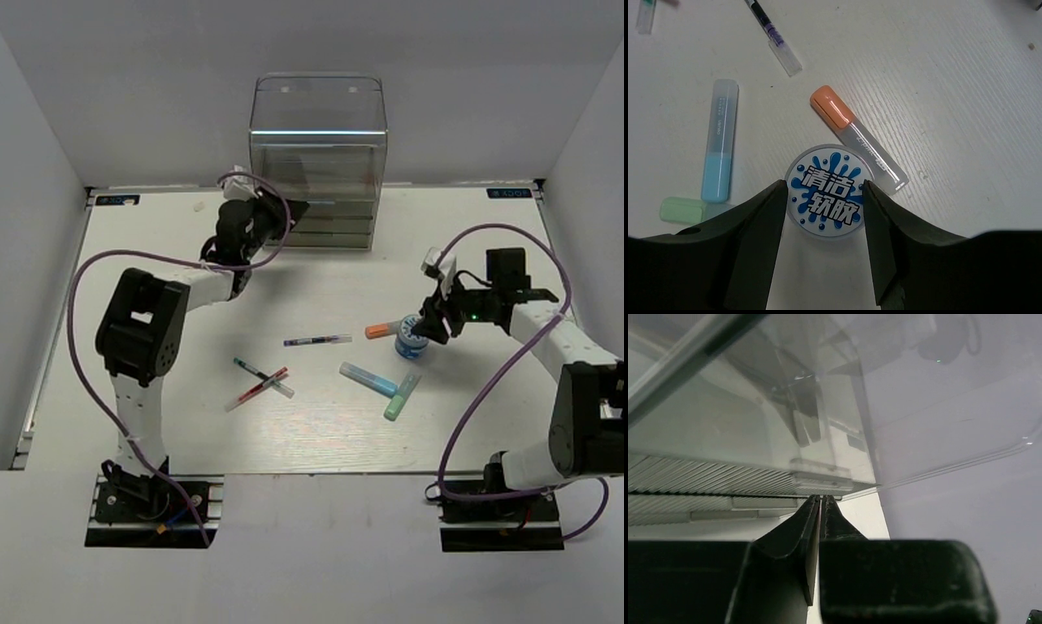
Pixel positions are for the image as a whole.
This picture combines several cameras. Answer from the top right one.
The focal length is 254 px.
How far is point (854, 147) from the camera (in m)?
0.225
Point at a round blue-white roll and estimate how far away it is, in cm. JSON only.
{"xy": [829, 190], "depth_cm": 16.7}
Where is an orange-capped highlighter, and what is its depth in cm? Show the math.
Pixel: (857, 139)
Edge pixels: (815, 91), (899, 189)
Span in the image = √((899 - 815)² + (189 - 91)²) = 129 px
Physical span ≈ 11.8 cm
Distance from the camera = focal length × physical span / span in the image = 254 × 11.8 / 129 = 23.2 cm
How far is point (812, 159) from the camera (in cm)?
16.9
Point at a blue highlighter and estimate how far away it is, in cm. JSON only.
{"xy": [718, 151], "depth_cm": 23.3}
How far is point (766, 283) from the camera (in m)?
0.108
